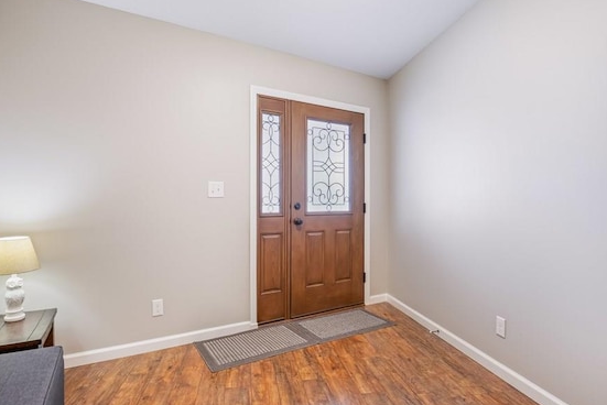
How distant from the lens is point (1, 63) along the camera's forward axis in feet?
5.71

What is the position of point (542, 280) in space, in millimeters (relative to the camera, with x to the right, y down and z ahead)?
(1365, 447, 1744)

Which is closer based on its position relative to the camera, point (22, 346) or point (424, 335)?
point (22, 346)

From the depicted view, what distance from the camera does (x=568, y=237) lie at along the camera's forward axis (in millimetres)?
1617

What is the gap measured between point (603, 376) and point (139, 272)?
9.08 ft

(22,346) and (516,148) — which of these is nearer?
(22,346)

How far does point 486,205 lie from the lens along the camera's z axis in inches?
83.1

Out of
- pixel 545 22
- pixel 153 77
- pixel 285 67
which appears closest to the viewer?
pixel 545 22

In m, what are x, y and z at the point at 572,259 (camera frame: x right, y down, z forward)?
(1.40, 0.30, 1.60)

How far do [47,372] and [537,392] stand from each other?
2.46 metres

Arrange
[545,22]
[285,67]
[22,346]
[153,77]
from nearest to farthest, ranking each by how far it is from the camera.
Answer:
1. [22,346]
2. [545,22]
3. [153,77]
4. [285,67]

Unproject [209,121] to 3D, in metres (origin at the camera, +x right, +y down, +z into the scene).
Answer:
(-0.79, -0.67, 2.38)

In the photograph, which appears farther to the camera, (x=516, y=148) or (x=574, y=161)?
(x=516, y=148)

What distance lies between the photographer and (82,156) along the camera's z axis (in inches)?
76.4

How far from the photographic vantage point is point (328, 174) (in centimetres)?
301

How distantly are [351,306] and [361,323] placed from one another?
0.39m

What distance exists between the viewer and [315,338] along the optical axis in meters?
2.41

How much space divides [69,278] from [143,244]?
0.50 metres

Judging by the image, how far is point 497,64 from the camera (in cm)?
202

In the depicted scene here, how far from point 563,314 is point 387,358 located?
1.08 metres

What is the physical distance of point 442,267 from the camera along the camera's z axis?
2.52 metres

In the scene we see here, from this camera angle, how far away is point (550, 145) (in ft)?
5.58

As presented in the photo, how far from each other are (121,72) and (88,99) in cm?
31
